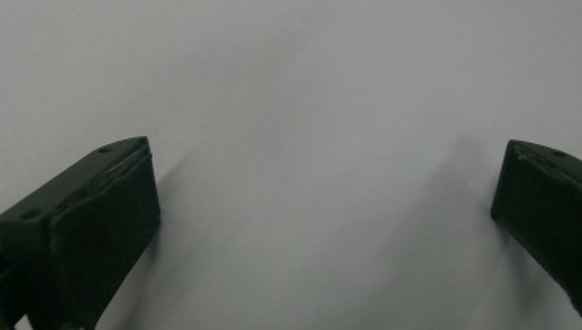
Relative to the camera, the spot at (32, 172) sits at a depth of 10.3 centimetres.
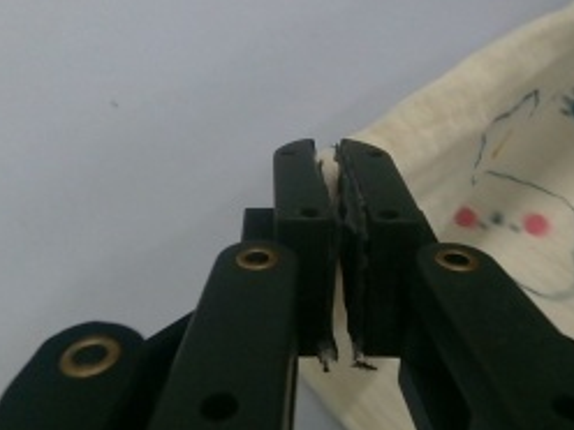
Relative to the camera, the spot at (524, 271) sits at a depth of 16.6 centimetres.
